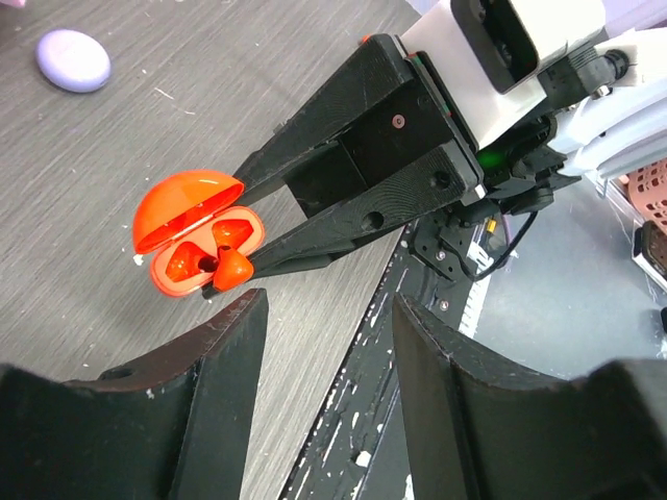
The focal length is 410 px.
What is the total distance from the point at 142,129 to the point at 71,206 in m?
0.09

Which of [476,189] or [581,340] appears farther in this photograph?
[581,340]

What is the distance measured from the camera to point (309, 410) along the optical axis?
341 millimetres

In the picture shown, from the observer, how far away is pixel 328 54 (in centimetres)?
46.9

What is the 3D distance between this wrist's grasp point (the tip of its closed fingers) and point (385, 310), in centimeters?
26.5

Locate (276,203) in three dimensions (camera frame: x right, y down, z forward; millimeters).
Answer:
(-53, -45, 382)

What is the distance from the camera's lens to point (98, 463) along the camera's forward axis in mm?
48

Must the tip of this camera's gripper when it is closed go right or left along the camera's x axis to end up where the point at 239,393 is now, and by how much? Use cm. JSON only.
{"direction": "left", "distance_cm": 2.2}

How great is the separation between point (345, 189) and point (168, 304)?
0.18m

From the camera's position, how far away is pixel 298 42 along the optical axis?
1.485ft

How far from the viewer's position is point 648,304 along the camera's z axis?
25.72 inches

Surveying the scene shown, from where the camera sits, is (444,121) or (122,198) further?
(122,198)

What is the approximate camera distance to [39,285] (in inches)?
10.86

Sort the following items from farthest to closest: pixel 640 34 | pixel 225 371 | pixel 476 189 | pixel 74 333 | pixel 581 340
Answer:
pixel 581 340
pixel 74 333
pixel 476 189
pixel 640 34
pixel 225 371

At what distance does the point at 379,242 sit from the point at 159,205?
305mm

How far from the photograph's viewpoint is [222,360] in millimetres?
87

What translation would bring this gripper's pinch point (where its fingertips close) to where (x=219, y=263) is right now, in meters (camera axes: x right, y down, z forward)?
(-0.043, -0.012, 0.011)

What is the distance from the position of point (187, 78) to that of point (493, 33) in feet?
1.02

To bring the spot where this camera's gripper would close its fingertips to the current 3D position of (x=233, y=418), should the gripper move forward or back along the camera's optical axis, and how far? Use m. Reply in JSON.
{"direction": "back", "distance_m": 0.052}

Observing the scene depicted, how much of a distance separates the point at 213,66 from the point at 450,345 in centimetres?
38.6

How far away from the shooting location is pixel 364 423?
0.36 meters

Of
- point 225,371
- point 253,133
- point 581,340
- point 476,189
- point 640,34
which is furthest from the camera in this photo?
point 581,340

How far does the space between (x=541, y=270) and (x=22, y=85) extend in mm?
585

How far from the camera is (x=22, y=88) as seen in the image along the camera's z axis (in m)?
0.30

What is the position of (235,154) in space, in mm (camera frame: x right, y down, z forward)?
(-91, -89, 376)

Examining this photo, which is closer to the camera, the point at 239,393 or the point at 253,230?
the point at 239,393

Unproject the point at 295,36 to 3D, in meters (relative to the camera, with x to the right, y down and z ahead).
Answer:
(-0.043, -0.239, 0.453)
